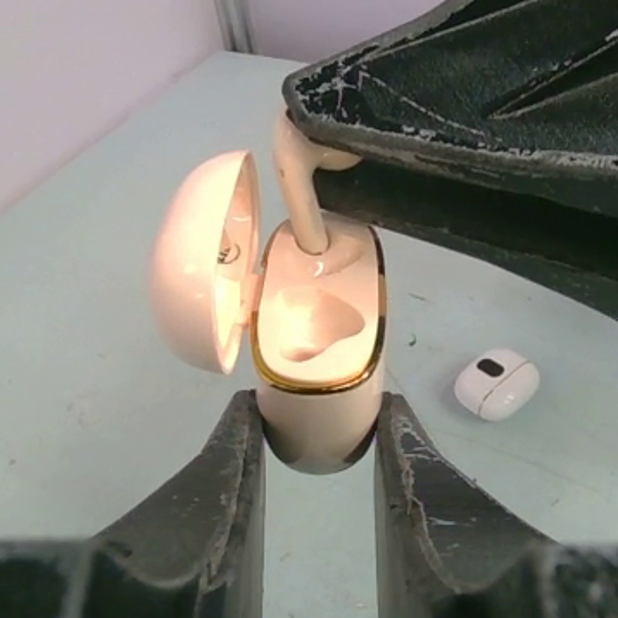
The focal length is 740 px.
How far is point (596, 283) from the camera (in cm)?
13.9
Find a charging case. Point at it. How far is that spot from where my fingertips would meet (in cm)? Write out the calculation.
Where the fingertips would meet: pixel (329, 406), depth ≈ 14.9 cm
Charging case: pixel (308, 299), depth ≈ 12.7 cm
Ahead = object depth - fingertip depth = 12.7 - 14.9 = -2.2 cm
Right of the fingertips ≈ -0.3 cm
Down from the fingertips ≈ -2.1 cm
Total distance = sqrt(ahead^2 + right^2 + down^2) = sqrt((-2.2)^2 + (-0.3)^2 + (-2.1)^2) = 3.1 cm
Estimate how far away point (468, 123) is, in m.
0.126
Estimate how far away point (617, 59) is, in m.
0.125
